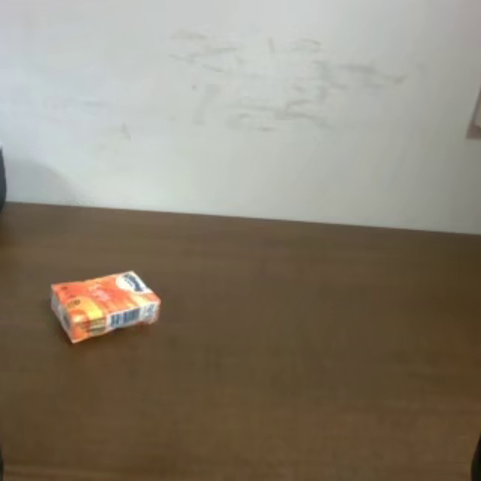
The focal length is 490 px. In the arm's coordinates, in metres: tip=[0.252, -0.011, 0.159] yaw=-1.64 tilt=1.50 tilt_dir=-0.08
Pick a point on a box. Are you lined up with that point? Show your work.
Box: pixel (99, 305)
Where the gripper would land if lowered vertically: below the picture
Gap right in the picture ≈ -0.096 m
Gap up in the picture ≈ 0.258 m
Picture right, in the arm's axes = (cos(yaw), sin(yaw)) = (cos(-1.64), sin(-1.64)) = (-0.069, -0.998)
Picture up, in the arm's axes = (-sin(yaw), cos(yaw)) = (0.998, -0.069)
Move = gap right × picture right + gap up × picture up = -0.096 × (-0.069, -0.998) + 0.258 × (0.998, -0.069) = (0.264, 0.078) m
Goal = tip + move = (0.252, -0.011) + (0.264, 0.078) = (0.516, 0.067) m
Length of the move = √(0.264² + 0.078²) = 0.275 m
Lined up (within 0.02 m)? 0.275 ≥ 0.02, so no
